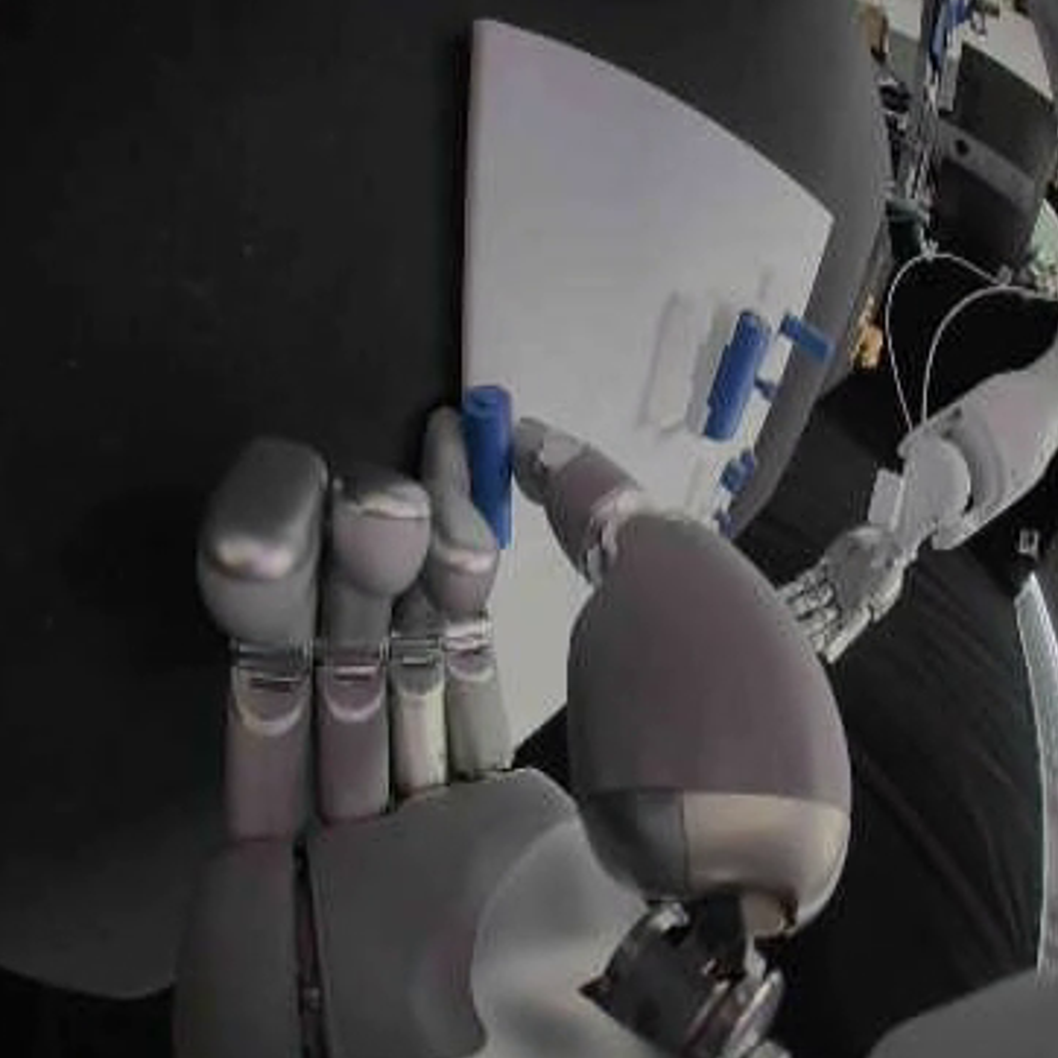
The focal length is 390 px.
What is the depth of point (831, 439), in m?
2.00
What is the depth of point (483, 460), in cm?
12.8
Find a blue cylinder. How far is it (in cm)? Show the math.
Location: (732, 387)
Edge pixels: (714, 440), (756, 316)
Size in pixels = sqrt((756 - 714)**2 + (440 - 316)**2) = 131 px
Real size ~ 6.4 cm
Distance from the camera = focal length * real size / size in pixels = 390 * 6.4 / 131 = 19.1 cm
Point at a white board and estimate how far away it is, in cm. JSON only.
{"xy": [609, 220], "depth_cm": 12.2}
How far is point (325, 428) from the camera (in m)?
0.11
